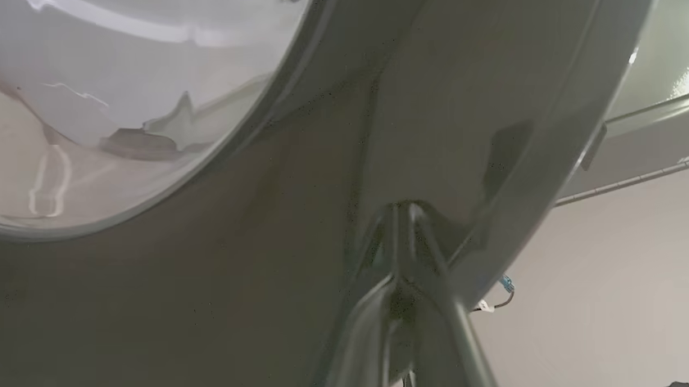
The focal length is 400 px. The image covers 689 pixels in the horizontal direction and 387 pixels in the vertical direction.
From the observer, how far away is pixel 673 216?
1.537 meters

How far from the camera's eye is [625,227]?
1.608m

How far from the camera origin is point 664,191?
1.586 metres

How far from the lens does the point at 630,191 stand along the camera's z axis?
1653mm

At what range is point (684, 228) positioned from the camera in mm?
1499

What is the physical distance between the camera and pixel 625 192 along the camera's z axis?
166.0 cm

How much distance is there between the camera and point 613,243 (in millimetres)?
1609

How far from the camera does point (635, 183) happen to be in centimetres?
165.0

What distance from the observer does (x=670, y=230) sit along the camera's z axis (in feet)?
4.997
